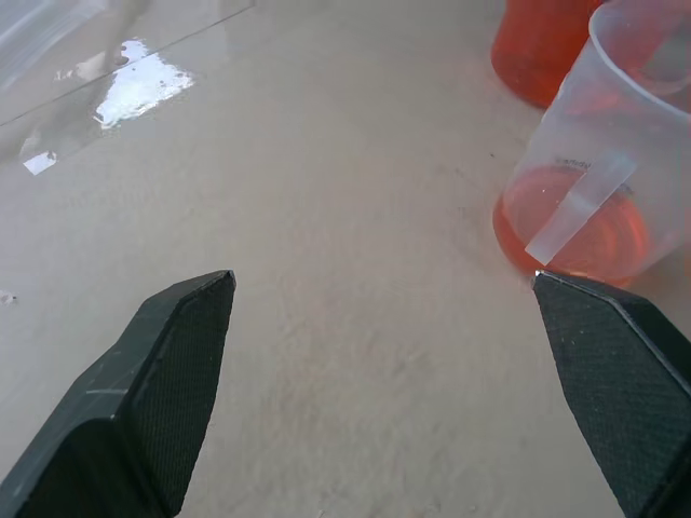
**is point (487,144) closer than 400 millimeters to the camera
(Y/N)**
Y.

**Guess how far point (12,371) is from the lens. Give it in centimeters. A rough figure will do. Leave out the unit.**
13

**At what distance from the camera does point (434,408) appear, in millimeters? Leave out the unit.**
138

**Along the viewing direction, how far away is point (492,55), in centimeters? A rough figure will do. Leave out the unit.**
23

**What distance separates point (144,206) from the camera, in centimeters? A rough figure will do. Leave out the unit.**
17

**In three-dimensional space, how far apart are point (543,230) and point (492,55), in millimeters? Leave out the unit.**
129

